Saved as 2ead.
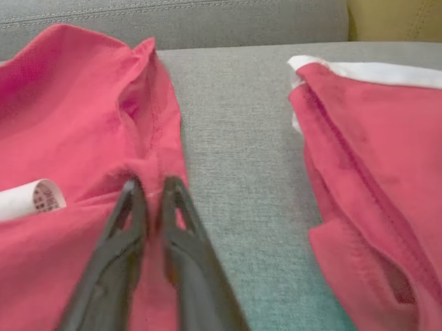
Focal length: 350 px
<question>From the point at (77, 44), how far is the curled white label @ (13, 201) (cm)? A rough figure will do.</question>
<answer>13cm</answer>
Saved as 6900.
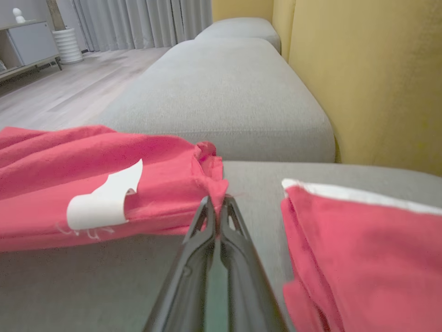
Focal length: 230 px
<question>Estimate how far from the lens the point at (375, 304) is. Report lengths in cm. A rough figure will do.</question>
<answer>11cm</answer>
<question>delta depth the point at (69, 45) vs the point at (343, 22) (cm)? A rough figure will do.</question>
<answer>217cm</answer>
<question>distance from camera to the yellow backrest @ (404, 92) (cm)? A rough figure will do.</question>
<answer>34cm</answer>
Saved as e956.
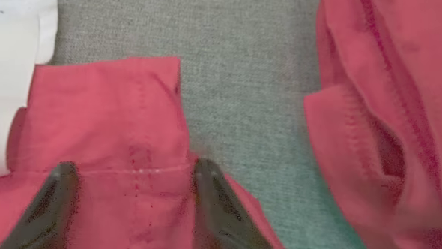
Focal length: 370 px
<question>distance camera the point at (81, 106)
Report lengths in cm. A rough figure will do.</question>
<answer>11cm</answer>
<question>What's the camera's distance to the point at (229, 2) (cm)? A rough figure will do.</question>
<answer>18cm</answer>
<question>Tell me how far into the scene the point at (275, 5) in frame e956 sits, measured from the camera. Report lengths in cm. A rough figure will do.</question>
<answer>18cm</answer>
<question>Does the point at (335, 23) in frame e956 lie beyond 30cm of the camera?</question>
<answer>no</answer>
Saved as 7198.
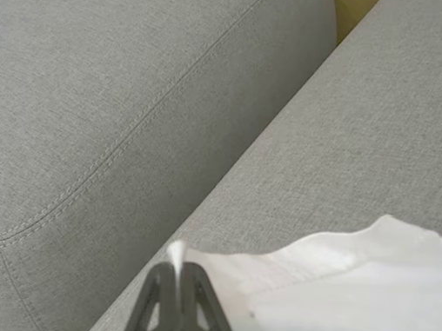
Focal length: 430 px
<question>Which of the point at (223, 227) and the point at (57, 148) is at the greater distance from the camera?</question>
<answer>the point at (57, 148)</answer>
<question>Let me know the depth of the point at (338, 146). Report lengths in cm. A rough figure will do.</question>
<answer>26cm</answer>
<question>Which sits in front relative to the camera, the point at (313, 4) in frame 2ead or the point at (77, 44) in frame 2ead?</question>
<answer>the point at (77, 44) in frame 2ead</answer>
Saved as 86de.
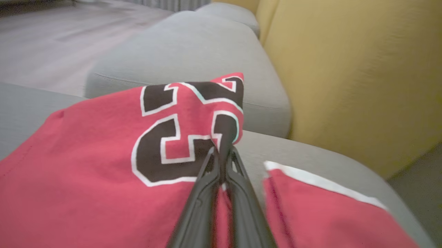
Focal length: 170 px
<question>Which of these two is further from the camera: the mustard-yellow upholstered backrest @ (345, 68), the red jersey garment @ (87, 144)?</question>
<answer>the mustard-yellow upholstered backrest</answer>
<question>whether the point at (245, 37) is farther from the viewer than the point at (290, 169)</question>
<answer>yes</answer>
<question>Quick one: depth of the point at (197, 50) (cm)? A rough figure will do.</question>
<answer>52cm</answer>
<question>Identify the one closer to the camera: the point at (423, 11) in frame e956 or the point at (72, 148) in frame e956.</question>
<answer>the point at (72, 148) in frame e956</answer>
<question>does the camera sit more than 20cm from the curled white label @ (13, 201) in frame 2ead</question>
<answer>no</answer>
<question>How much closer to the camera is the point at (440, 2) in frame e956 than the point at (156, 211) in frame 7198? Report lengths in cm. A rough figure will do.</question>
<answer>22cm</answer>
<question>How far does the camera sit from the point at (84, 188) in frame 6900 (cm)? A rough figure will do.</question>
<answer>17cm</answer>
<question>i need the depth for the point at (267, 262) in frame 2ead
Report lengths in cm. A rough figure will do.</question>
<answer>14cm</answer>
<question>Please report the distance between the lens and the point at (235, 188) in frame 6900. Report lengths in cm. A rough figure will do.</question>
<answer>25cm</answer>
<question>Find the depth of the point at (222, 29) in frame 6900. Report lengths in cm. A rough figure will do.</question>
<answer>171cm</answer>
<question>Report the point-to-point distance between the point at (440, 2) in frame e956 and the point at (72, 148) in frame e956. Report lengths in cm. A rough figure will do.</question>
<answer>12cm</answer>
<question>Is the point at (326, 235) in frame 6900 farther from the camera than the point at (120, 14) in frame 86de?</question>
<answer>no</answer>
